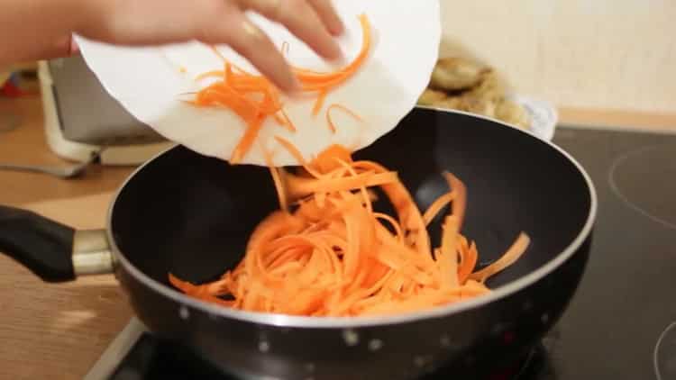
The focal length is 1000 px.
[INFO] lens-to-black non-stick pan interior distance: 71 cm.
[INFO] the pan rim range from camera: 49 cm.
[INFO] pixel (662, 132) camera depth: 85 cm.
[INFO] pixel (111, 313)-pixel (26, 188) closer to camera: Pixel (111, 313).
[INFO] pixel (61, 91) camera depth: 80 cm.
